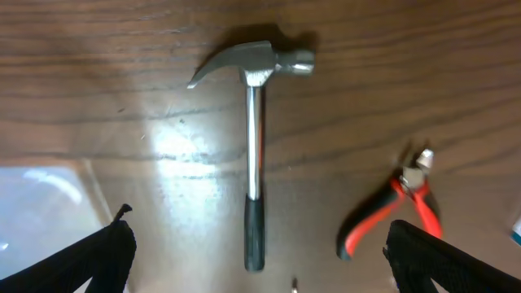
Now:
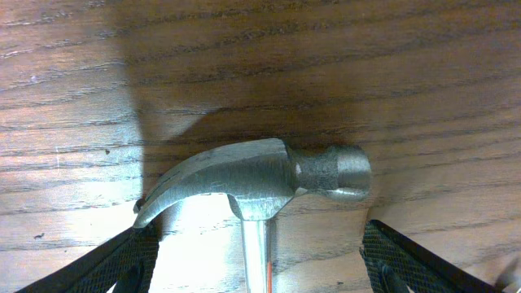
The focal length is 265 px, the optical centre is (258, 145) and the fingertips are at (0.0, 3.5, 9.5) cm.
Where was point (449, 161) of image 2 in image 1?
[362, 65]
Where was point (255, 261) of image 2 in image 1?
[252, 117]
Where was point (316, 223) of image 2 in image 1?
[293, 106]
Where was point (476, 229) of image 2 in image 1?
[385, 114]
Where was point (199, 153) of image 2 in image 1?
[228, 47]
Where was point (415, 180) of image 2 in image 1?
[345, 77]
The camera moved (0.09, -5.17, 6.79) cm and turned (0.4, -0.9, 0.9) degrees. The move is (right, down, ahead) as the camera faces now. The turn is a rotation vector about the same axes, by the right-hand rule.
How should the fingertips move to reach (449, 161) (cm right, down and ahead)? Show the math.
Same point in image 1: (362, 65)
Lens distortion: small
Without the rotation = (362, 65) rotated by (-0.4, 0.9, -0.9) degrees = (365, 65)
Shift in y = 65 - 161 = -96 px
Pixels from centre = 65 - 145 = -80 px
Depth = (focal length * move down - pixels from centre * move ahead) / shift = (265 * (-5.17) - (-80) * 6.79) / (-96) = (-1370.05 - (-543.2)) / (-96) = -826.85 / (-96) = 8.6 cm
Right of the camera = (x - centre x) * depth / focal length = (449 - 258) * 8.6 / 265 = 6.2 cm
Down from the camera = (y - centre y) * depth / focal length = (161 - 145) * 8.6 / 265 = 0.5 cm
Offset = (right, down, depth) - fingertips = (6.2, 0.5, 8.6) - (0.0, 3.5, 9.5) = (6.2, -3.0, -0.9) cm
Between the fingers? no
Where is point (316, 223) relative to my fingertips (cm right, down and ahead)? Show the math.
Same point in image 1: (293, 106)
Lens distortion: small
Without the rotation = (293, 106) rotated by (-0.4, 0.9, -0.9) degrees = (297, 107)
Shift in y = 107 - 223 = -116 px
Pixels from centre = 107 - 145 = -38 px
Depth = (focal length * move down - pixels from centre * move ahead) / shift = (265 * (-5.17) - (-38) * 6.79) / (-116) = (-1370.05 - (-258.02)) / (-116) = -1112.03 / (-116) = 9.6 cm
Right of the camera = (x - centre x) * depth / focal length = (316 - 258) * 9.6 / 265 = 2.1 cm
Down from the camera = (y - centre y) * depth / focal length = (223 - 145) * 9.6 / 265 = 2.8 cm
Offset = (right, down, depth) - fingertips = (2.1, 2.8, 9.6) - (0.0, 3.5, 9.5) = (2.1, -0.7, 0.1) cm
Between the fingers? maybe
